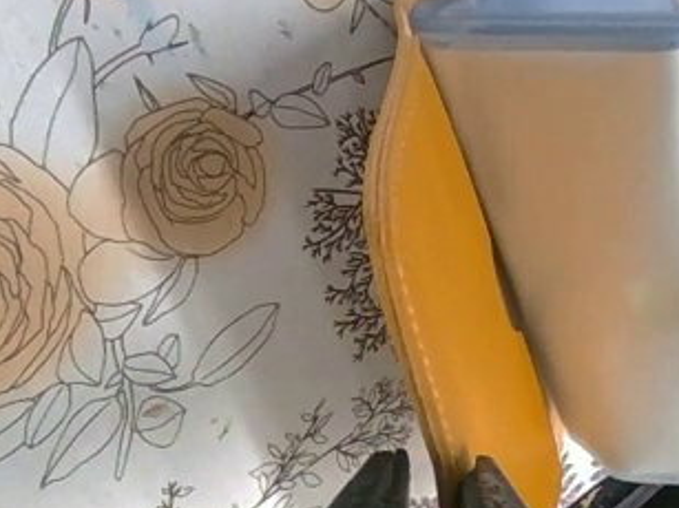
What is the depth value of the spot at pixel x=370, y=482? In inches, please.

5 inches.

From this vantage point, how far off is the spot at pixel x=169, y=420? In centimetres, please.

17 centimetres.

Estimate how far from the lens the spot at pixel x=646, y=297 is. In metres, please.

0.16 metres.

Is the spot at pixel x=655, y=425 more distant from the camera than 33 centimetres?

Nope.

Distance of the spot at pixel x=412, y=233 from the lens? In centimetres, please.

13 centimetres.

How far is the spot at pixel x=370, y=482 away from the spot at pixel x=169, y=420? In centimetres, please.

5 centimetres.

